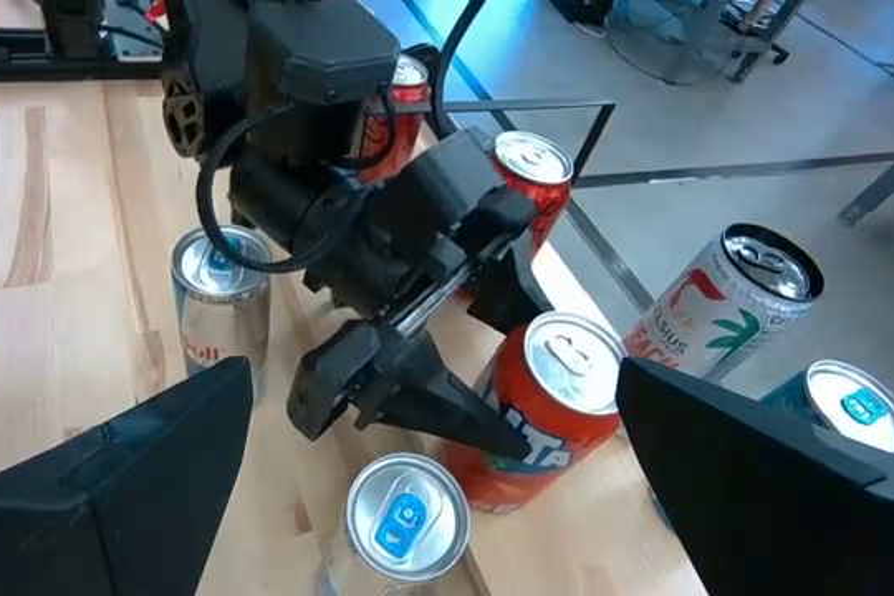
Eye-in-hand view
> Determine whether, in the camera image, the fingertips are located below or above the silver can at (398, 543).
In the camera image, the fingertips are above the silver can at (398, 543).
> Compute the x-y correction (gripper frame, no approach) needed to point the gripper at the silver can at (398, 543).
The alignment correction needed for the silver can at (398, 543) in the gripper frame is 1.0 cm to the left and 11.2 cm down.
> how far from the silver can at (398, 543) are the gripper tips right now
About 13.2 cm straight-line.
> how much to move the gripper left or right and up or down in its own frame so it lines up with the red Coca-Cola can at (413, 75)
The gripper should go 0.4 cm to the right and 6.9 cm up.
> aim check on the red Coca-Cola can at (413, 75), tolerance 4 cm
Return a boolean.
False
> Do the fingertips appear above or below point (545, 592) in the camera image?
The fingertips appear above point (545, 592) in the camera image.
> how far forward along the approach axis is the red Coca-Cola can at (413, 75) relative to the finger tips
Close to 42.0 cm.
